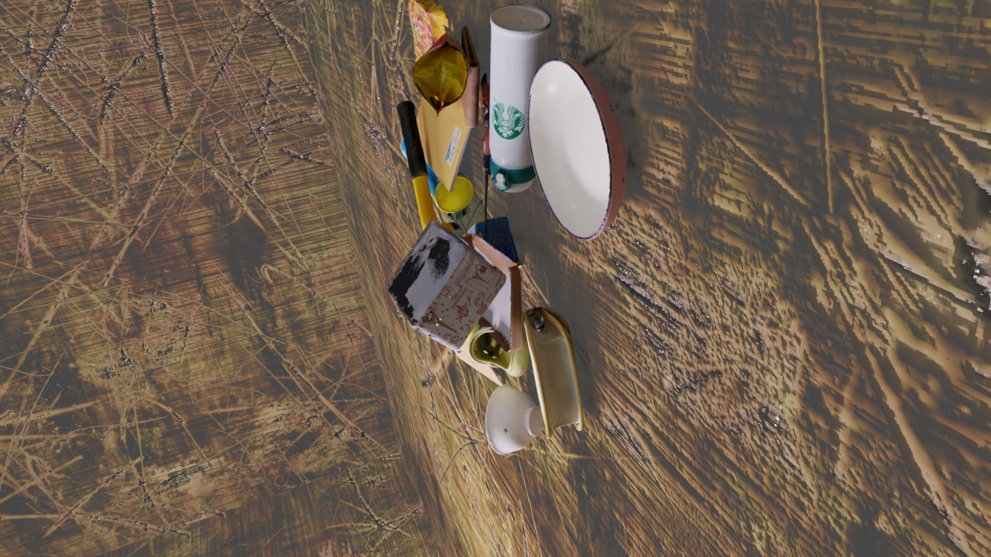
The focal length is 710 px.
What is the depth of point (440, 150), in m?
1.184
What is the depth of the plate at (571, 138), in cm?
75.4
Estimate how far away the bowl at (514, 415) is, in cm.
118.9
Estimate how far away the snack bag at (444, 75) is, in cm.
101.6
